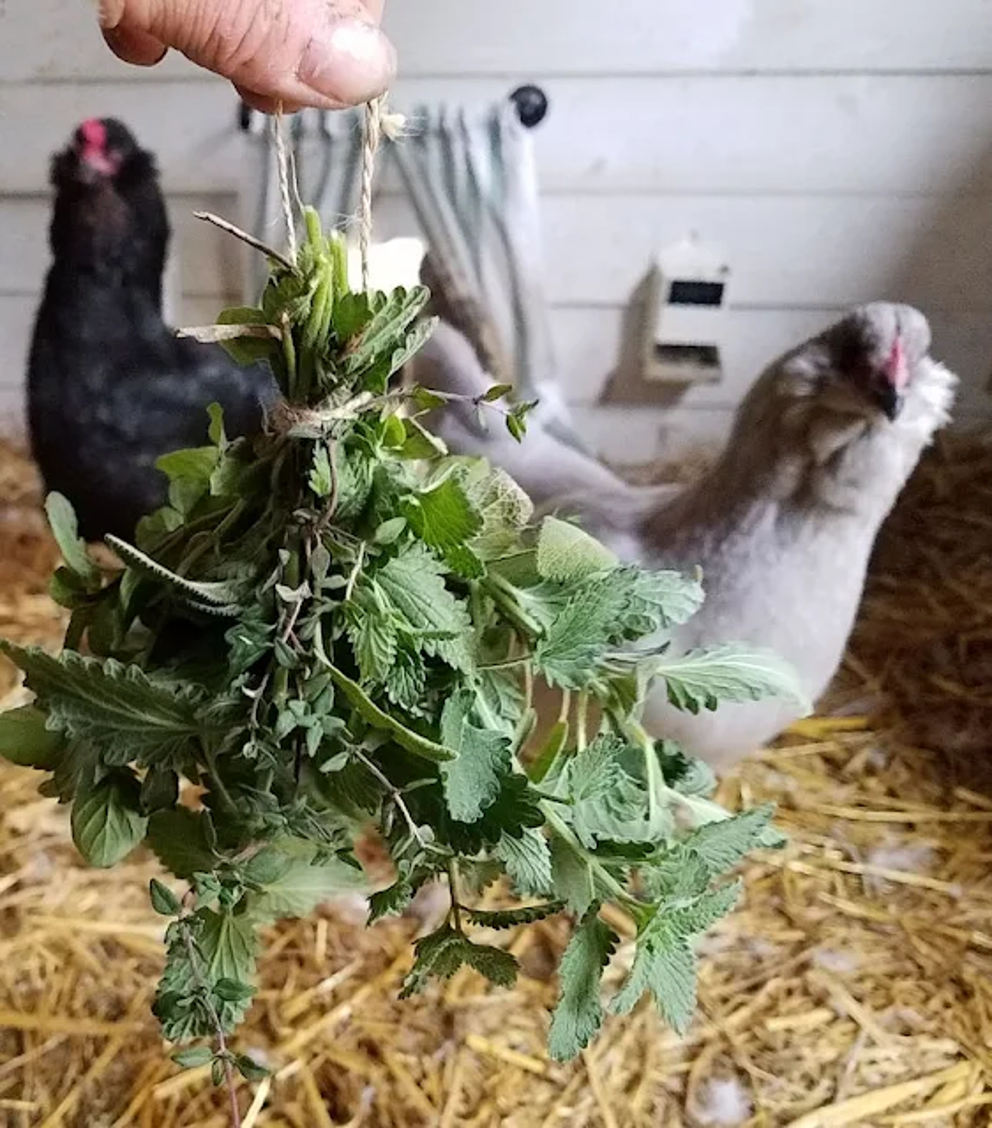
Give me the depth of the gray chicken at [751, 500].
[A] 138.8cm
[B] 95.8cm
Answer:
[B] 95.8cm
For this image, is the camera closer to pixel [669, 175] or not, when compared with pixel [668, 871]?
[A] Yes
[B] No
Answer:
[B] No
is pixel [502, 55] more distant from the lens than pixel [253, 572]
[A] No
[B] Yes
Answer:
[B] Yes
What's the distance between the gray chicken at [751, 500] and pixel [502, 55]?
[A] 20.5cm
[B] 39.2cm
Answer:
[B] 39.2cm
How far apart are pixel [668, 871] and pixel [253, 572] in real space, point to point?
[A] 4.1cm
[B] 20.0cm
[C] 9.1cm
[D] 1.9cm
Answer:
[B] 20.0cm
